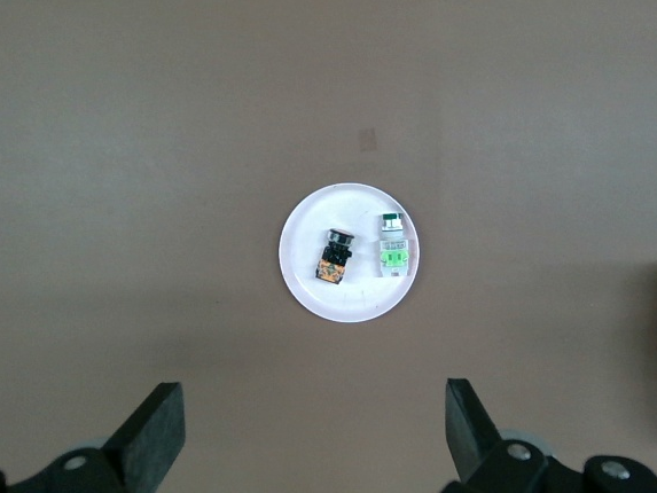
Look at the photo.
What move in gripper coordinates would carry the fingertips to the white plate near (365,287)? Right: 0.036 m, down: 0.063 m, forward: 0.435 m.
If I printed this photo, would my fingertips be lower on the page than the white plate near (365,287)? Yes.
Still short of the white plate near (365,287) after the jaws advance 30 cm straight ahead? Yes.
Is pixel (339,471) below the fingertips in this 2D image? Yes.
